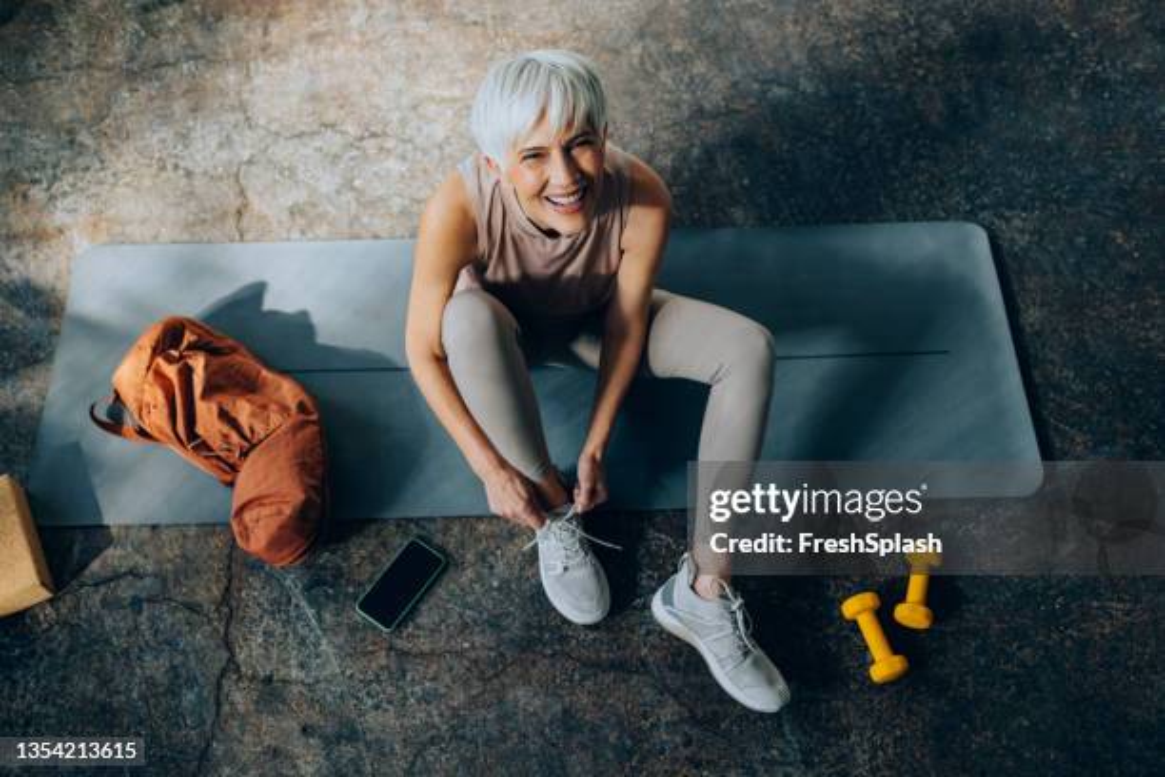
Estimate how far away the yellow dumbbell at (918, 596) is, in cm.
202.7
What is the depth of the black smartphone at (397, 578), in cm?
207.8
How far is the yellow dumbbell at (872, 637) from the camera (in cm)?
198.9
